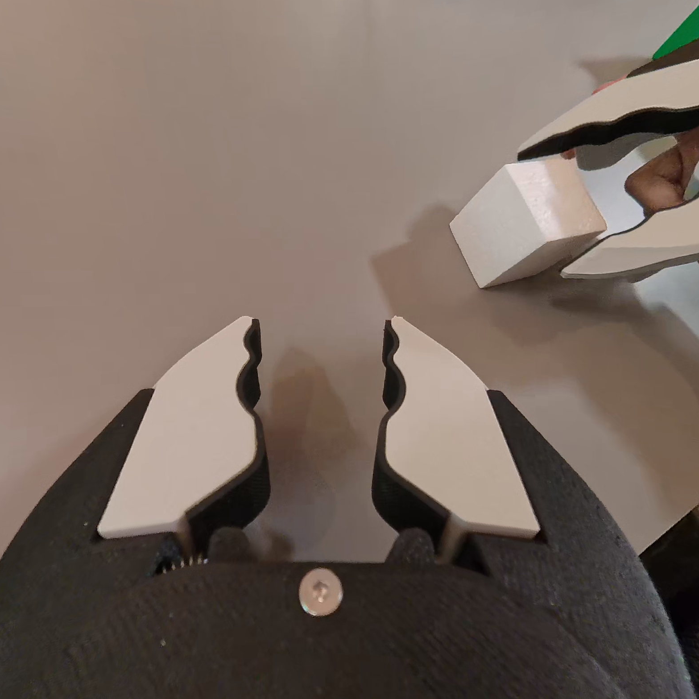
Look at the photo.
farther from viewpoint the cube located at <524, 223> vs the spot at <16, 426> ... cube located at <524, 223>
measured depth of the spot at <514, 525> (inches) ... 2.5
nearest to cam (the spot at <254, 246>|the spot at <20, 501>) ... spot at <20, 501>
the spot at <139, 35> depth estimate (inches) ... 7.9
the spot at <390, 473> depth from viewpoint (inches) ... 2.8
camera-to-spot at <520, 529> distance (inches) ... 2.5
